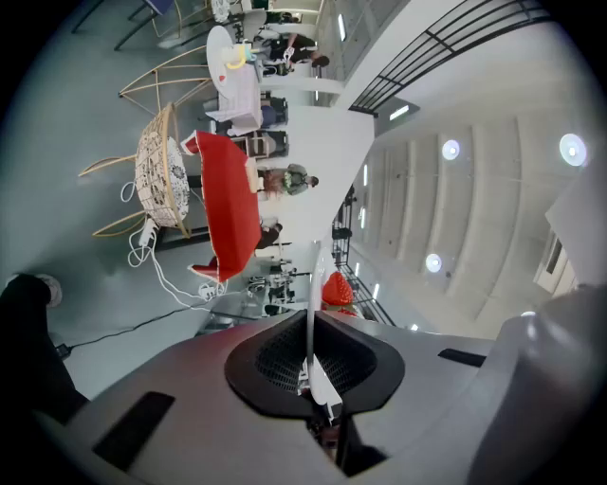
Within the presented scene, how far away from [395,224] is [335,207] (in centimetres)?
335.4

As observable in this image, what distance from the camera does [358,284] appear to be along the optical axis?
543.7 centimetres

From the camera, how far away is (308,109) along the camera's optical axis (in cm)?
300.8

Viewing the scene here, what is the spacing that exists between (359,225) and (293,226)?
3.712 meters

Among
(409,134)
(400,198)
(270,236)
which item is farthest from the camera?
(400,198)

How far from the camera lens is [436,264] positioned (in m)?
3.072

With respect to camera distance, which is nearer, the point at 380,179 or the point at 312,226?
the point at 312,226

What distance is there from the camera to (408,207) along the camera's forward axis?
494.4 cm

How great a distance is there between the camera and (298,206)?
12.632 feet

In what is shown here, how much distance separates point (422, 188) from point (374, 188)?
7.777 feet

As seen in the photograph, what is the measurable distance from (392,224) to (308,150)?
4722 mm

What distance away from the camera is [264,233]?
3201 millimetres

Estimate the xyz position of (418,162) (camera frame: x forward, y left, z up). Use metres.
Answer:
(4.233, -4.194, 2.972)

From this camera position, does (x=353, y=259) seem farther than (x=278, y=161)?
Yes

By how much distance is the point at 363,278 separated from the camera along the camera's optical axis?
20.057 feet

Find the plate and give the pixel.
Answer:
[314, 284]

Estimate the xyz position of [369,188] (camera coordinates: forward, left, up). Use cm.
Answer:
(623.1, -288.7, 243.5)

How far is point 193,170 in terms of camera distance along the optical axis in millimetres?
1095
